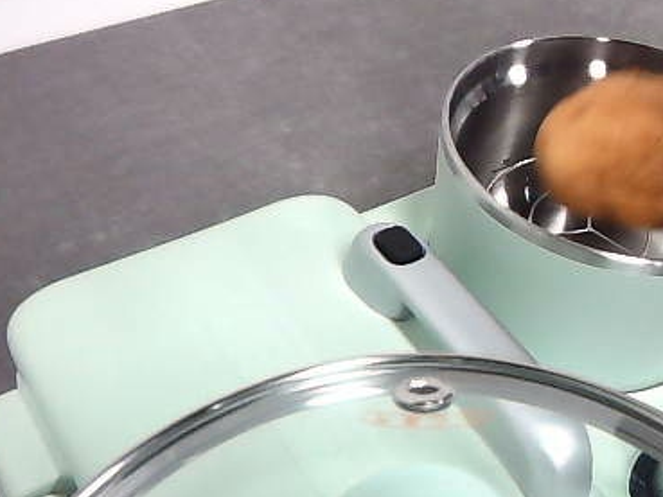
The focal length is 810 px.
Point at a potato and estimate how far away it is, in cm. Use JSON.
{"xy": [624, 146], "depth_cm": 33.9}
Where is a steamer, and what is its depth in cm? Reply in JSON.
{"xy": [606, 270], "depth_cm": 31.2}
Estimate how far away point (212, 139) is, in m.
0.55
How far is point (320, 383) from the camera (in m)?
0.18
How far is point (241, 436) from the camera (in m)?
0.31
